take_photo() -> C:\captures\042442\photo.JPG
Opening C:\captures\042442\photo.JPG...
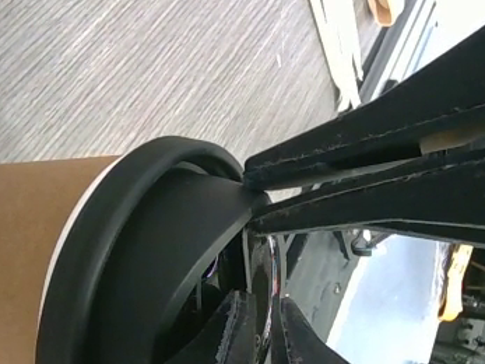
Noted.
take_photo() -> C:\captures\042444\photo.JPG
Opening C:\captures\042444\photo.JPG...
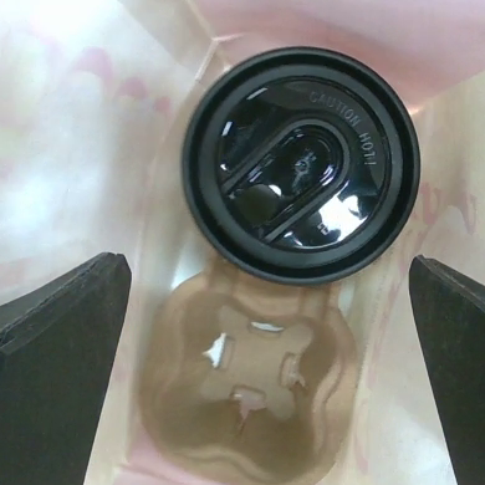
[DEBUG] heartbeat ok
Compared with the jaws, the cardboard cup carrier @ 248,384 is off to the left.
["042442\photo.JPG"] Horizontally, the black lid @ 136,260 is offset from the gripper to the left.
